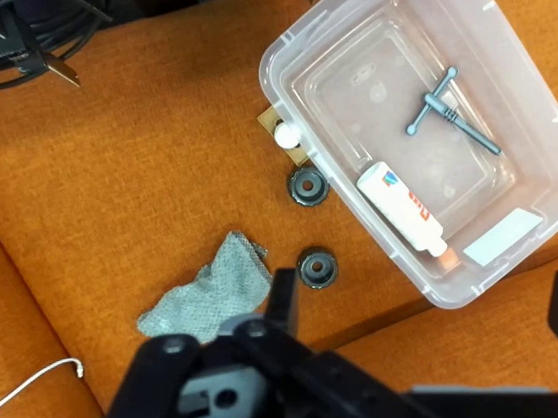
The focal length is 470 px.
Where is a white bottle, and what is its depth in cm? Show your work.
Location: (401, 206)
Edge pixels: (366, 170), (444, 253)
Apparent size = sqrt((444 - 366)**2 + (253 - 170)**2) = 114 px
Real size ~ 16.7 cm
Depth = focal length * real size / apparent size = 470 * 16.7 / 114 = 68.9 cm
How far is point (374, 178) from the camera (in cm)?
63.0
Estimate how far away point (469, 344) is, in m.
0.63
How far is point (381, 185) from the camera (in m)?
0.63
